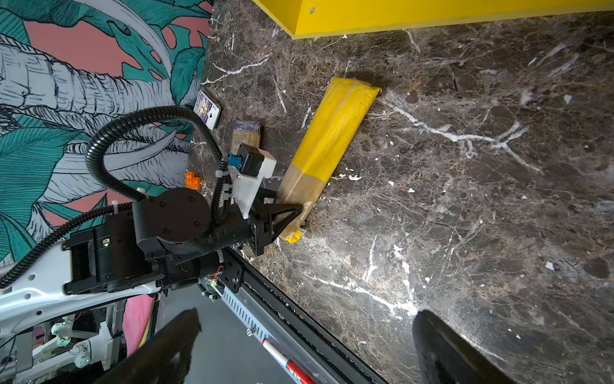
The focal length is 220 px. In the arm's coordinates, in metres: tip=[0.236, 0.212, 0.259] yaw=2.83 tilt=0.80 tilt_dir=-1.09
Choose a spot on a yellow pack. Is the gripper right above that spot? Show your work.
Yellow pack: at (334, 133)
Spot straight below the gripper: (412, 248)
Gap right in the image ≈ -0.094 m
Gap up in the image ≈ 0.156 m
Image right, in the arm's axes = (cos(yaw), sin(yaw)) = (cos(2.83), sin(2.83)) = (-0.952, 0.307)
Image up, in the arm's axes = (-sin(yaw), cos(yaw)) = (-0.307, -0.952)
Move = gap right × image right + gap up × image up = -0.094 × (-0.952, 0.307) + 0.156 × (-0.307, -0.952) = (0.042, -0.177) m
Goal = tip + move = (0.236, 0.212) + (0.042, -0.177) = (0.278, 0.035) m
Distance to move = √(0.042² + (-0.177)²) = 0.182 m
Lined up (within 0.02 m)? 0.182 ≥ 0.02, so no
